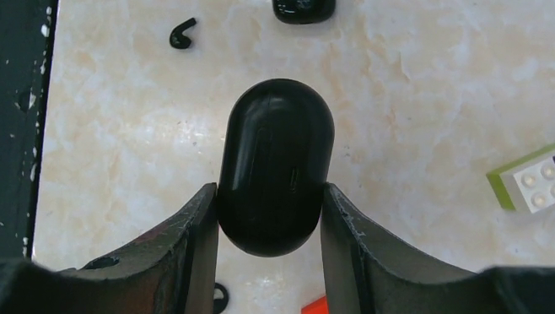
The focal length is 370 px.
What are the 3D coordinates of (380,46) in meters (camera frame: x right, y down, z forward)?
(0.089, -0.096, 0.310)

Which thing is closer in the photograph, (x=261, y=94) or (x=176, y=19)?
(x=261, y=94)

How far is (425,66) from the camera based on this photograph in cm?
30.8

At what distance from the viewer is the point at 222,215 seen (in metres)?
0.134

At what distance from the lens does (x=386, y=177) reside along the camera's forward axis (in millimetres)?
307

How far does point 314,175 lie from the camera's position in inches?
5.17

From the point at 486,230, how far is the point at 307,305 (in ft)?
0.531

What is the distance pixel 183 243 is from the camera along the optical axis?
0.090m

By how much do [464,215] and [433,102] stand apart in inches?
3.88

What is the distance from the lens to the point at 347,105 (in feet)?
1.017

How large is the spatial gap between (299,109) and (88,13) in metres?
0.284

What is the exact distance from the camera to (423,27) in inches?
12.17

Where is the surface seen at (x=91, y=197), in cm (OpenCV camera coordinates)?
(-16.0, 3.5, 31.6)

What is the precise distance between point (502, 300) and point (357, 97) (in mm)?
284

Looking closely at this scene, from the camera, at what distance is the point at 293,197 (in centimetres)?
13.0

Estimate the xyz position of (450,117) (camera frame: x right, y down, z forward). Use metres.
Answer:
(0.147, -0.033, 0.306)

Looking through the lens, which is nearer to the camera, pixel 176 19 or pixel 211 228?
pixel 211 228

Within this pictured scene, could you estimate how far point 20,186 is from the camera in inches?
12.48

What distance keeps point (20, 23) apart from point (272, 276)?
0.314m

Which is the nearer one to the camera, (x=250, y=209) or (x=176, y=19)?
(x=250, y=209)

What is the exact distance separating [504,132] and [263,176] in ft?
0.872
